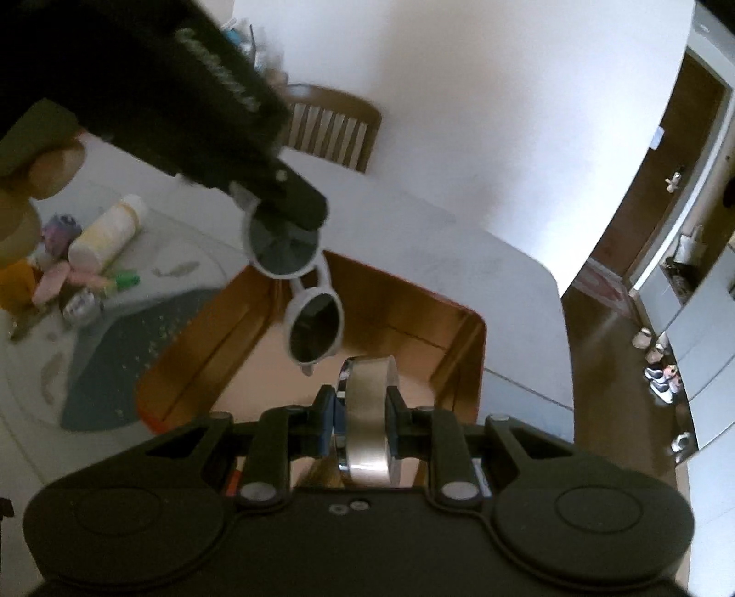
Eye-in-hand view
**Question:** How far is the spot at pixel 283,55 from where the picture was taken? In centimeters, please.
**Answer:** 100.6 cm or so.

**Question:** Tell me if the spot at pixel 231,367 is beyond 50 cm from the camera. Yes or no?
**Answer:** no

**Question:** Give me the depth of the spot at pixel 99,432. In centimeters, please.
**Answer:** I'd say 17.9 cm.

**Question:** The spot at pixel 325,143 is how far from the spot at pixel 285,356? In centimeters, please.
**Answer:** I'd say 108.3 cm.

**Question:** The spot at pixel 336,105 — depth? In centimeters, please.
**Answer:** 101.3 cm, roughly.

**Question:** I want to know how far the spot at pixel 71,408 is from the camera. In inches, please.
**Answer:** 7.2 in.

